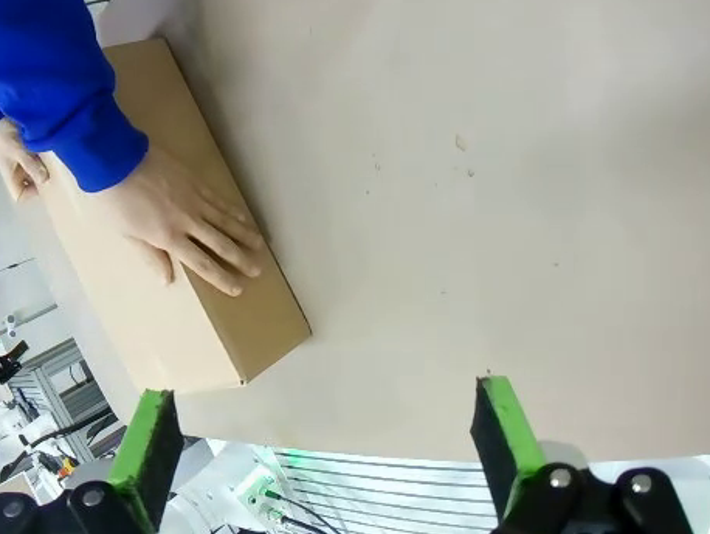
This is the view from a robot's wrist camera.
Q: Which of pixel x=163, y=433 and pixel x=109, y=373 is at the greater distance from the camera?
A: pixel x=109, y=373
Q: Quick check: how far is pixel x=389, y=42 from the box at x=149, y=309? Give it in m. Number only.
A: 0.365
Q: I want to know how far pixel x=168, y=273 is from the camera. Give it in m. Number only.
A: 0.498
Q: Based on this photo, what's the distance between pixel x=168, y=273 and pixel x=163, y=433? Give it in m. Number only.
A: 0.393
